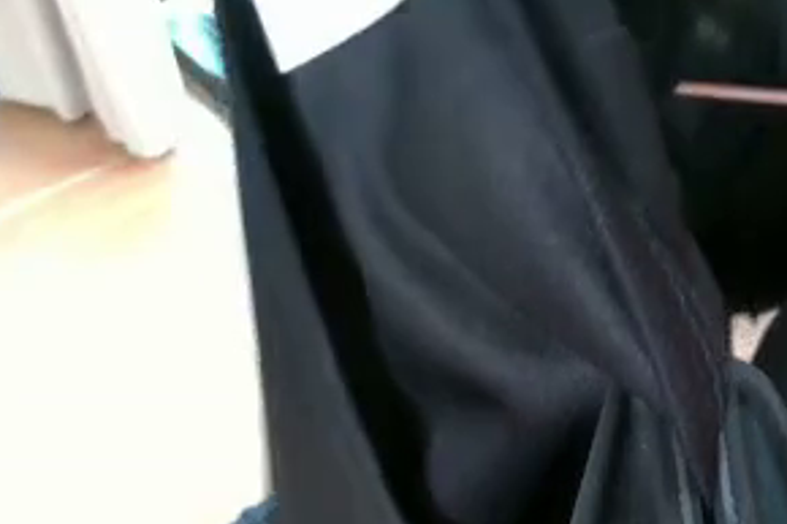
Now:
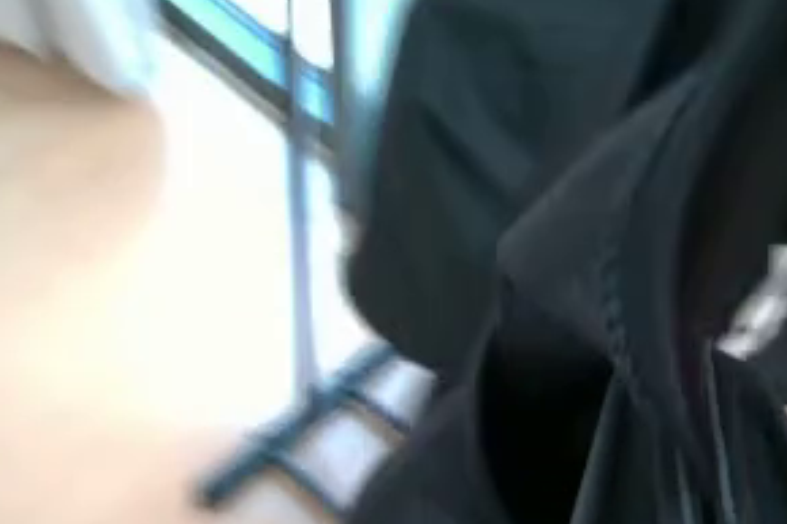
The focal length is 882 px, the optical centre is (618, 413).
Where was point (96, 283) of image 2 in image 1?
[100, 349]
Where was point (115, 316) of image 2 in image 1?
[116, 383]
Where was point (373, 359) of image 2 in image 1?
hidden
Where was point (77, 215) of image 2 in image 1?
[89, 280]
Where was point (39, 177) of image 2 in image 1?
[56, 242]
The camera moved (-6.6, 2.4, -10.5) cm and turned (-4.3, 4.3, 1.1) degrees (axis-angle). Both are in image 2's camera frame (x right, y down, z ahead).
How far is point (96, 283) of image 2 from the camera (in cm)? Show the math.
Match in image 1: (100, 349)
Lens distortion: small
Without the rotation = (100, 349) rotated by (4.3, -4.3, -1.1) degrees = (0, 288)
Shift in x = 0 - 96 = -96 px
Pixels from centre = 0 - 618 = -618 px
Depth = (focal length · move right - pixels from centre · move ahead) / shift = (882 · (-6.6) - (-618) · (-10.5)) / (-96) = (-5821.2 - 6489) / (-96) = -12310.2 / (-96) = 128.2 cm
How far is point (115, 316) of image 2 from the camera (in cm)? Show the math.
Match in image 1: (116, 383)
Lens distortion: small
Without the rotation = (116, 383) rotated by (4.3, -4.3, -1.1) degrees = (20, 324)
Shift in x = 20 - 115 = -95 px
Pixels from centre = 20 - 618 = -598 px
Depth = (focal length · move right - pixels from centre · move ahead) / shift = (882 · (-6.6) - (-598) · (-10.5)) / (-95) = (-5821.2 - 6279) / (-95) = -12100.2 / (-95) = 127.4 cm
